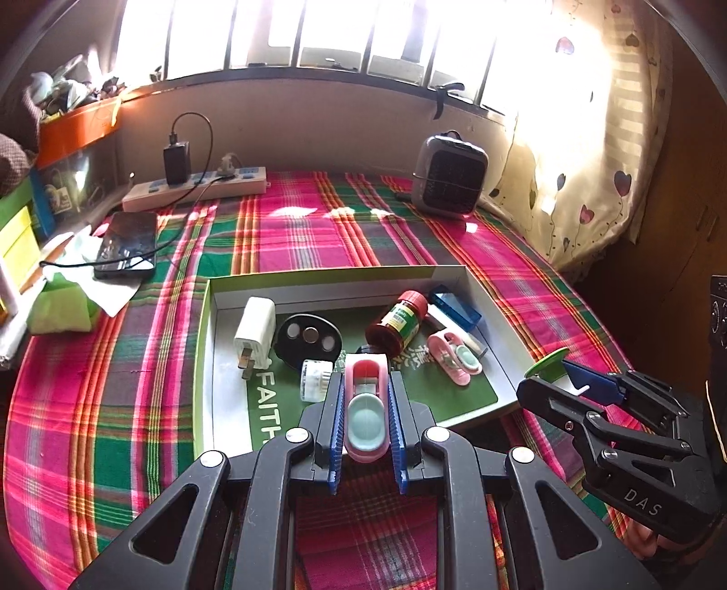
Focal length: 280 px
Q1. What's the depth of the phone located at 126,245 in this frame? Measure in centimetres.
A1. 23 centimetres.

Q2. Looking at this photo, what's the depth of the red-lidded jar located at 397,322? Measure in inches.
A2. 8 inches.

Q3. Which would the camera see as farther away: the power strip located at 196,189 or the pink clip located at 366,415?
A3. The power strip.

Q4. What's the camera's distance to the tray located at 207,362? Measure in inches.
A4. 7 inches.

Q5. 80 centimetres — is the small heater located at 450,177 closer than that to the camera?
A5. Yes.

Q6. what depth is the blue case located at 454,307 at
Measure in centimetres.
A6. 25 centimetres.

